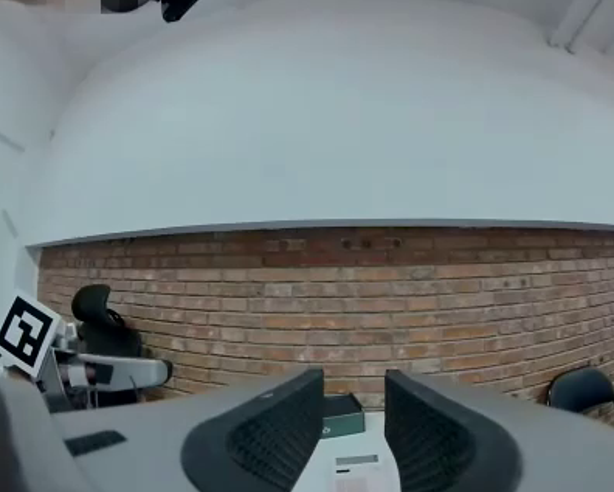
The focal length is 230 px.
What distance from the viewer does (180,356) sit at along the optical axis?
36.93 inches

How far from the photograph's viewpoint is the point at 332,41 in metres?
0.996

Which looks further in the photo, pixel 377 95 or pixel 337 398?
pixel 377 95

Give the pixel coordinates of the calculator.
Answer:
(357, 481)

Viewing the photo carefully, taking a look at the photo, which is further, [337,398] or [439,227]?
[439,227]

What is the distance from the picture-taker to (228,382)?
86.6 cm

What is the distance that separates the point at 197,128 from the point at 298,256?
2.437ft

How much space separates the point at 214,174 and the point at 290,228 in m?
0.372

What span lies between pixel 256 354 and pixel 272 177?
2.193ft

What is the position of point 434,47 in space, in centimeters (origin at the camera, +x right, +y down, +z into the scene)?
(60.5, -105.9, 89.2)

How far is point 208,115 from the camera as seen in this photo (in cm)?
100.1

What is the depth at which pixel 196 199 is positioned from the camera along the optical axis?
2.991 ft

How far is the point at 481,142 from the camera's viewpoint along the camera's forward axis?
0.727 m

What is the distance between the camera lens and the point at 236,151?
3.016 ft

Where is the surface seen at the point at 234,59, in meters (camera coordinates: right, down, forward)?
(-0.420, -0.971, 1.073)

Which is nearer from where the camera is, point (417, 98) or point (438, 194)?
point (438, 194)

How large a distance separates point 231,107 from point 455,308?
1.262 metres

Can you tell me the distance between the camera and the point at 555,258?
2.202ft
